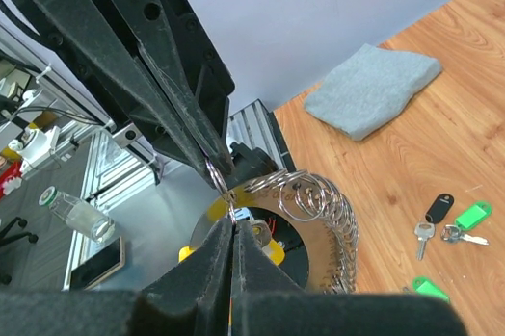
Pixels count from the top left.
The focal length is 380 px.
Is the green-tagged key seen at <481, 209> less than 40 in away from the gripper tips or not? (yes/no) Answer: yes
